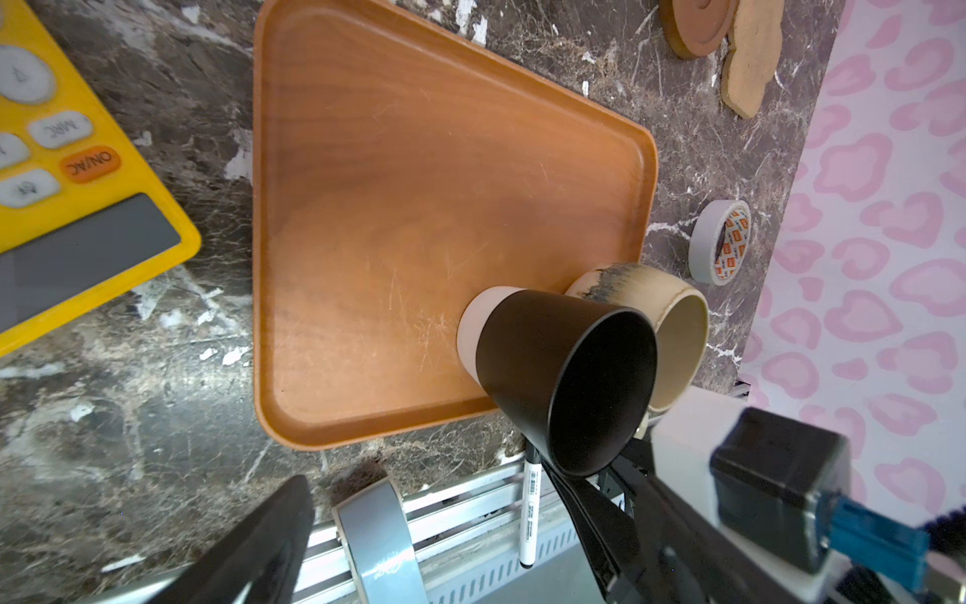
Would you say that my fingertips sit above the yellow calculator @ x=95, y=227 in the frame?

Nope.

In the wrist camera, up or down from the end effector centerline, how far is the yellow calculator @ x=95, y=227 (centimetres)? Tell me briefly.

Move 5.4 centimeters up.

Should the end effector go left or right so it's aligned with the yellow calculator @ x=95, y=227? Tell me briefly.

Left, that's it.

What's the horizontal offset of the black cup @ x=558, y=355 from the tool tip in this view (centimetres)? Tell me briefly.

My estimate is 4.5 centimeters right.

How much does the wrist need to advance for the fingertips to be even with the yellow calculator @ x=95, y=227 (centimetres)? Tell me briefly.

Close to 6.6 centimeters.

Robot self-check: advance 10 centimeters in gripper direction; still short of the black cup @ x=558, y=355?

Nope

